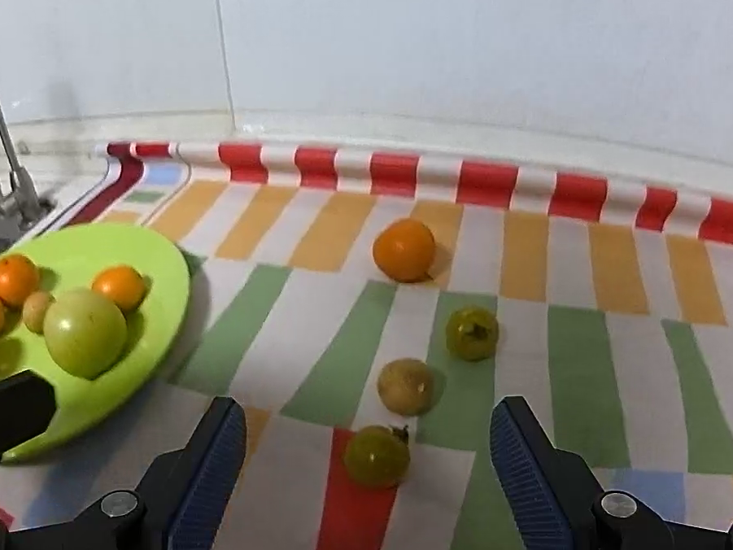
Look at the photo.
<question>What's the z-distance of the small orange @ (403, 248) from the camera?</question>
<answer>30.5 cm</answer>
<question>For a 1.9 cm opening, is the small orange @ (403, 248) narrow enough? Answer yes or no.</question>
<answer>no</answer>
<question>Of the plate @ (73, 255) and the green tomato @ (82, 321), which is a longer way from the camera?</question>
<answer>the plate</answer>
